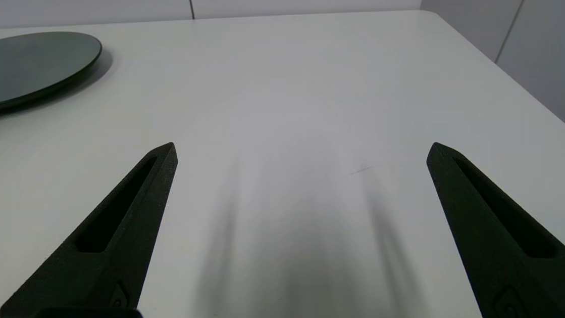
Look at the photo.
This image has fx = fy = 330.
Determine the distance from point (228, 4) to point (326, 268). In cm, please. Round it. Don't use digits.
Answer:
fifty centimetres
Point (326, 268) or point (5, 110): which one is farther away from the camera?
Answer:
point (5, 110)
Length of the straight line joining point (405, 141) and point (481, 46), in cm? Round it. Don't use digits.
Answer:
thirty-two centimetres
What's the depth of point (249, 122) in this frame, in cm? Round it. Don't use digits.
Answer:
thirty-three centimetres
